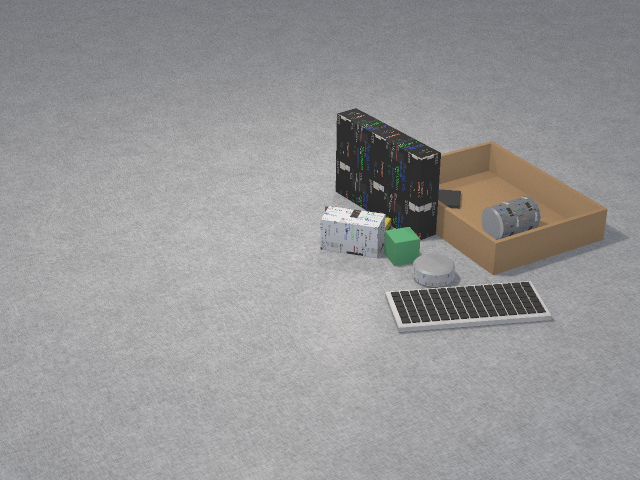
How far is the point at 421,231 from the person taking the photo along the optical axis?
262.0 centimetres

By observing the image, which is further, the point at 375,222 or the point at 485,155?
the point at 485,155

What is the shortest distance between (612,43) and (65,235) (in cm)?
188.8

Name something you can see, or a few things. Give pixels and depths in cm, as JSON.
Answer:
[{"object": "box", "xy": [387, 172], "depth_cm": 263.9}, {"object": "can", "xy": [433, 270], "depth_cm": 245.2}]

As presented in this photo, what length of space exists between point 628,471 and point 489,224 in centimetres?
77.6

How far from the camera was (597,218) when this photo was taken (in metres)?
2.600

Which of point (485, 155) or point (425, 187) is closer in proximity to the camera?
point (425, 187)

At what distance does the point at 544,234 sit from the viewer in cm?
253.4

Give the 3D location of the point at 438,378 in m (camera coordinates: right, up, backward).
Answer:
(0.212, -0.248, -2.189)

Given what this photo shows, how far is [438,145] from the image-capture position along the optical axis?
305.6 centimetres

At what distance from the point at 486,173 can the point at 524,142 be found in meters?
0.220

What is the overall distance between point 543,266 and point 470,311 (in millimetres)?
268

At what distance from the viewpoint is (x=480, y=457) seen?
1998mm

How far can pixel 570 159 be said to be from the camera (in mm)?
2992

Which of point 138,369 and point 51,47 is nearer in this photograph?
point 138,369

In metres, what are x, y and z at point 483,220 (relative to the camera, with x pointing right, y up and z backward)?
(0.352, 0.042, -2.634)

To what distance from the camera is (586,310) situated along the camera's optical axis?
7.846 feet

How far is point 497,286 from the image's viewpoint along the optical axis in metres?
2.435
